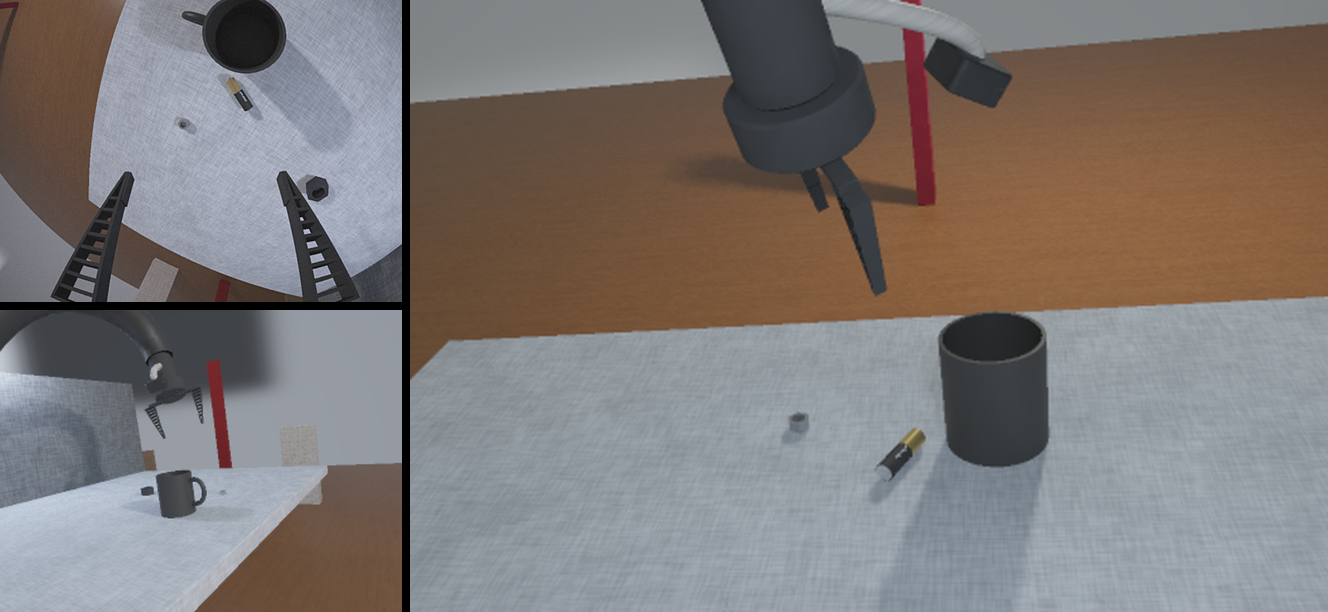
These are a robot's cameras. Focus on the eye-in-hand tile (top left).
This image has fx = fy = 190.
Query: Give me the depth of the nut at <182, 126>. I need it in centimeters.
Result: about 30.4 centimeters
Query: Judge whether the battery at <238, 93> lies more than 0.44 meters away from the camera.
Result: no
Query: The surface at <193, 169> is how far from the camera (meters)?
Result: about 0.345 meters
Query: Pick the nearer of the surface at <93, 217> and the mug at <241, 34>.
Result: the mug at <241, 34>
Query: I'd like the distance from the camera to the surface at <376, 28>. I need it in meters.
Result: about 0.147 meters
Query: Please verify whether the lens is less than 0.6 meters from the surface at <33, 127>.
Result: no
